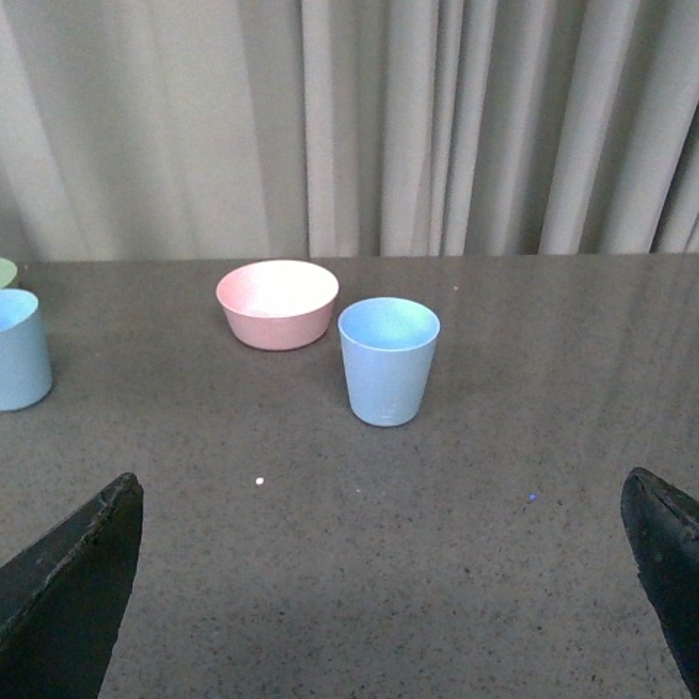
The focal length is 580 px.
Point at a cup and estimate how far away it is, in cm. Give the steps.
Location: (388, 334)
Edge pixels: (388, 297), (388, 425)
Size in pixels = 425 - 297 = 128 px
Real size: about 10.5 cm
Depth = focal length * real size / size in pixels = 580 * 10.5 / 128 = 47.6 cm
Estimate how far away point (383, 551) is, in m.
0.37
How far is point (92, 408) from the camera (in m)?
0.49
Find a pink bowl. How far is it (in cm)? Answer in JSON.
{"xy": [275, 302], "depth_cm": 63.0}
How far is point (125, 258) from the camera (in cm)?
75.9
